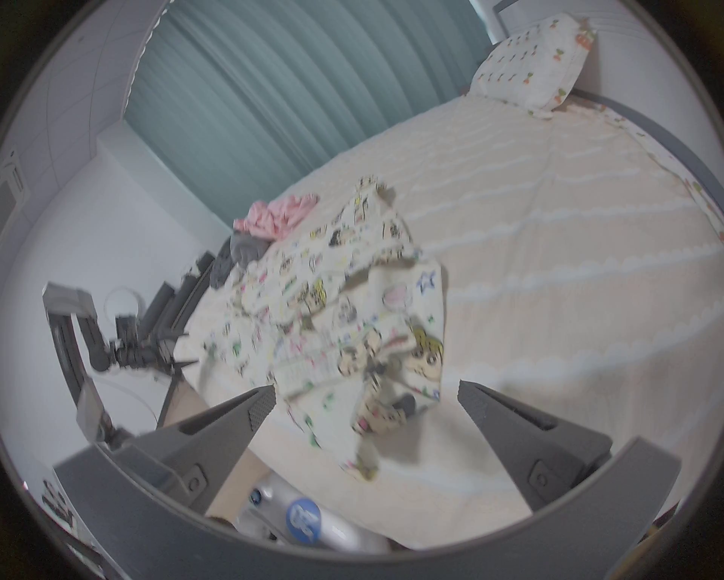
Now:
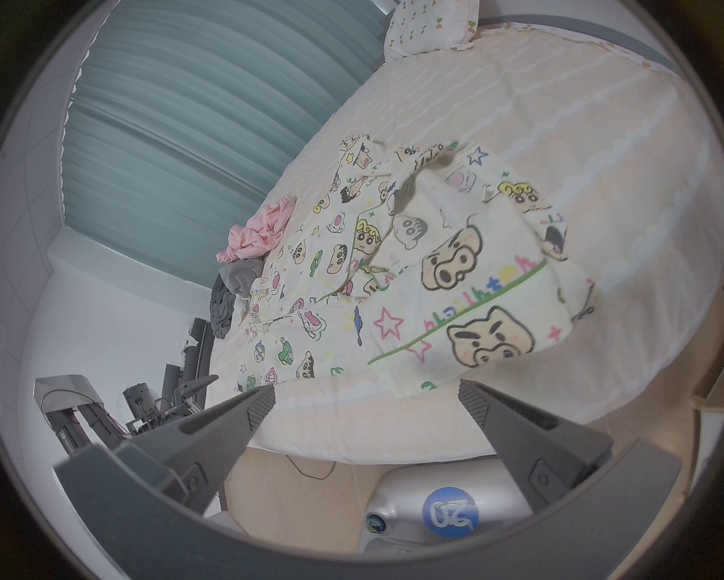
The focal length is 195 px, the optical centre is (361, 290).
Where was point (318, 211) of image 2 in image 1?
[313, 237]
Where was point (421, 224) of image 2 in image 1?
[352, 314]
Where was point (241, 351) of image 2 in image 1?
[220, 315]
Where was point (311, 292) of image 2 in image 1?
[274, 309]
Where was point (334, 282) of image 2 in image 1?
[286, 316]
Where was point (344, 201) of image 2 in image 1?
[331, 243]
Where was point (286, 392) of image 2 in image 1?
[227, 373]
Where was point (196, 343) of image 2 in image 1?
[197, 275]
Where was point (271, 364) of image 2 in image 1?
[227, 346]
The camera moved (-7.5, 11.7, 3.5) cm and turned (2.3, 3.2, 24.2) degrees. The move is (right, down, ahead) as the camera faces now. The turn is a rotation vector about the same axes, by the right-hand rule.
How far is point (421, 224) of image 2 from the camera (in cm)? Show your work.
In image 1: (352, 314)
Lens distortion: small
With the camera's turn undone = (352, 314) rotated by (-2.3, -3.2, -24.2) degrees = (354, 326)
Disparity in y = 326 - 224 = 102 px
Pixels from centre = 326 - 290 = 36 px
Depth = (focal length × move down - pixels from centre × move ahead) / disparity = (195 × 11.7 - 36 × 3.5) / 102 = (2281.5 - 126) / 102 = 2155.5 / 102 = 21.1 cm
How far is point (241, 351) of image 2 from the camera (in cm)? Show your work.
In image 1: (220, 315)
Lens distortion: too large to triangulate
Depth by eye ≈ 50.4 cm
